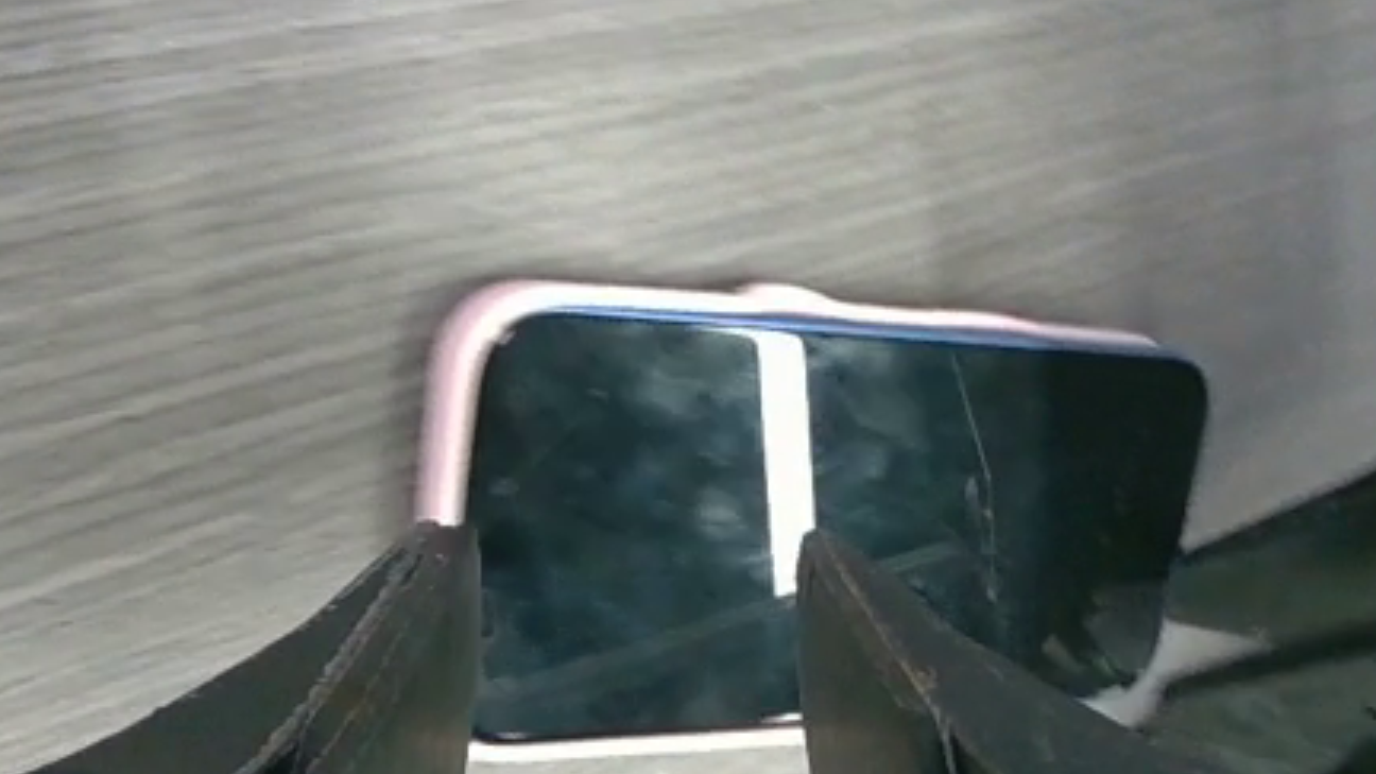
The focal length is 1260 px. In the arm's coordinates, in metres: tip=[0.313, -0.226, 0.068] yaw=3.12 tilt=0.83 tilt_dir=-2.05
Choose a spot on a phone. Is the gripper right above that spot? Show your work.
Phone: pixel (641, 447)
Where the gripper would land: (506, 489)
Error right in the image ≈ 0.022 m
Error up in the image ≈ 0.005 m
Image right, in the arm's axes = (cos(yaw), sin(yaw)) = (cos(3.12), sin(3.12)) = (-1.000, 0.022)
Image up, in the arm's axes = (-sin(yaw), cos(yaw)) = (-0.022, -1.000)
Move = error right × image right + error up × image up = 0.022 × (-1.000, 0.022) + 0.005 × (-0.022, -1.000) = (-0.022, -0.005) m
Target = tip + move = (0.313, -0.226) + (-0.022, -0.005) = (0.291, -0.231) m
Distance to move = √((-0.022)² + (-0.005)²) = 0.023 m
Lined up (within 0.02 m)? 0.023 ≥ 0.02, so no
